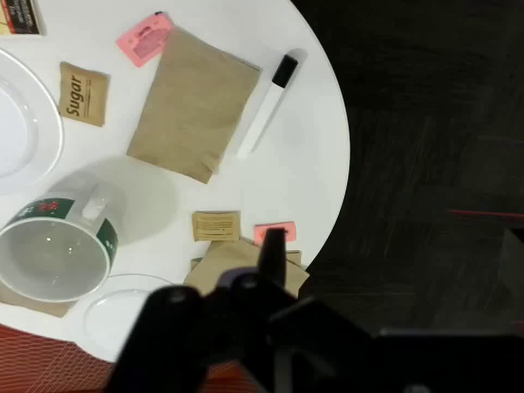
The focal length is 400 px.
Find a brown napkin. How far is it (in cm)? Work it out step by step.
Pixel: (191, 106)
Edge pixels: (168, 169), (217, 48)
Span in pixels = √((217 − 168)² + (169 − 48)²) = 131 px
Real span ≈ 16.4 cm
Depth = focal length × real span / span in pixels = 400 × 16.4 / 131 = 50.1 cm
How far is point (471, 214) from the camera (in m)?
1.569
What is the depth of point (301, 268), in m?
0.645
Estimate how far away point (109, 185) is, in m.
0.517
